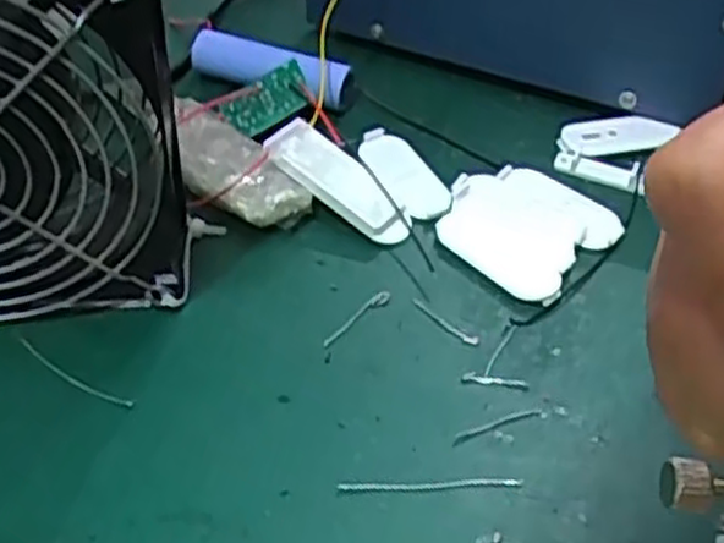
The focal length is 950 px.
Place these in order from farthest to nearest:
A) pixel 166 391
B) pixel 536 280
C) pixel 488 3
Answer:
pixel 488 3
pixel 536 280
pixel 166 391

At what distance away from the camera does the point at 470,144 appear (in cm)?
37.1

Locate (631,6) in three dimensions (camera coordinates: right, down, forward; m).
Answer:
(0.100, -0.098, 0.351)

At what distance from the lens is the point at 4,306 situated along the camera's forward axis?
0.971 ft

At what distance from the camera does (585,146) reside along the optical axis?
0.367 metres

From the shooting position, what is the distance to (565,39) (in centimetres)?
37.5

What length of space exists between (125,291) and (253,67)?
0.121m

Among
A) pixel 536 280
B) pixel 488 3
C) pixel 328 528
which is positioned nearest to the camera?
pixel 328 528

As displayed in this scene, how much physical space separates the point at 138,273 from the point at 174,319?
0.063ft

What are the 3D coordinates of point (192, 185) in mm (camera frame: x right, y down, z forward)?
(-60, -31, 339)

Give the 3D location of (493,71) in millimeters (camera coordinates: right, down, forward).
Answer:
(55, -84, 398)

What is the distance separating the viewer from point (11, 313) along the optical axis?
0.982ft

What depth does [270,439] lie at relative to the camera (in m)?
0.273

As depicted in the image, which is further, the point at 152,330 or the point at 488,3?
the point at 488,3

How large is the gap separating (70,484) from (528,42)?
242mm

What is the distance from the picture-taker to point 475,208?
0.338 meters

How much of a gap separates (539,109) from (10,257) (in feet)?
0.713

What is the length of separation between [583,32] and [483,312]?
12.9cm

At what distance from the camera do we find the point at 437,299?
315 millimetres

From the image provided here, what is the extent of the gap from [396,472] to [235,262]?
98 millimetres

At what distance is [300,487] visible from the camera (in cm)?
26.4

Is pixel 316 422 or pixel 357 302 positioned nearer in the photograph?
pixel 316 422
